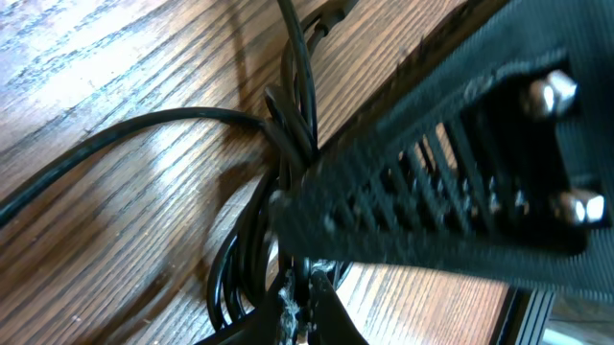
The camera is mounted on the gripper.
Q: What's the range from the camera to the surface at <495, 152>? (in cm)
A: It's 6.6 centimetres away.
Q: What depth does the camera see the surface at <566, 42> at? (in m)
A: Close to 0.049 metres.
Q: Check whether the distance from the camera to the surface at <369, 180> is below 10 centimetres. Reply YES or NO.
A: YES
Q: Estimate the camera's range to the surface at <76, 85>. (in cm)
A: The camera is 10.4 centimetres from the surface at <76, 85>.
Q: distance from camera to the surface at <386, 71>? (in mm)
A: The surface at <386, 71> sits about 192 millimetres away.
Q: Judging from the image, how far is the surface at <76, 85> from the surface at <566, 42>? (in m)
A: My estimate is 0.131 metres.
